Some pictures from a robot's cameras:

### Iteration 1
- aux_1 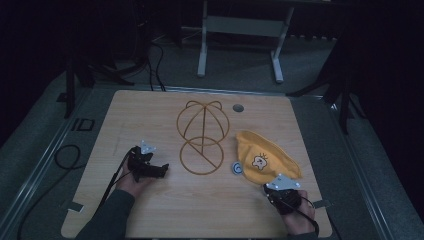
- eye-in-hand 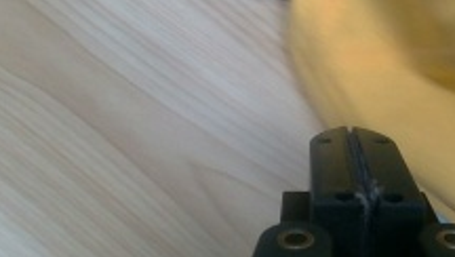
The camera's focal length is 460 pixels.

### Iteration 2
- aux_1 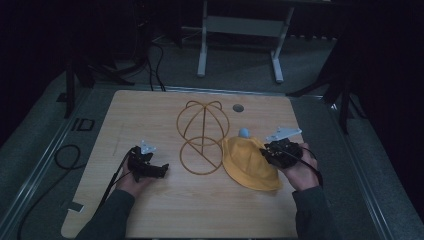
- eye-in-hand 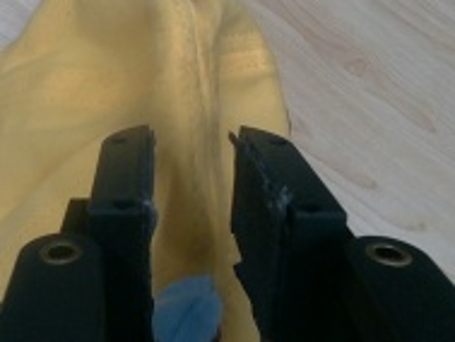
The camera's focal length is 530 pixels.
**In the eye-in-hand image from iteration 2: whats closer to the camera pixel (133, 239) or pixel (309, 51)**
Pixel (133, 239) sits closer.

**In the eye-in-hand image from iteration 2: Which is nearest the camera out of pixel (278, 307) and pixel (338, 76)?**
Pixel (278, 307) is nearer.

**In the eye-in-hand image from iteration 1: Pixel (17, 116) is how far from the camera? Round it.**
It's roughly 16 centimetres from the lens.

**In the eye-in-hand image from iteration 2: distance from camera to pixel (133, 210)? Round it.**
Somewhere near 8 centimetres.

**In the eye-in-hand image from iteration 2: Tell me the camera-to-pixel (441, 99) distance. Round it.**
Roughly 34 centimetres.

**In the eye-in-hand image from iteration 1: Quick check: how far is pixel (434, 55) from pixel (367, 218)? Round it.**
I get 9 centimetres.

